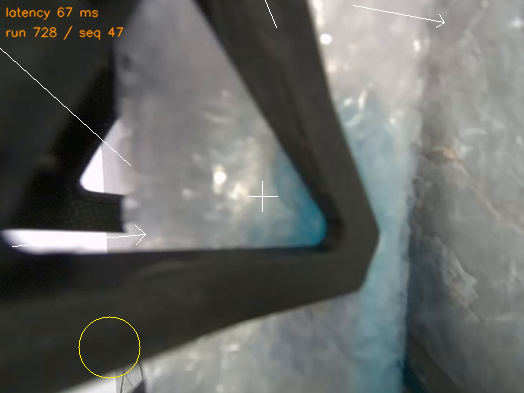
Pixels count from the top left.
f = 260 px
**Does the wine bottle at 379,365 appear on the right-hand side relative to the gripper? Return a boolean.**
True

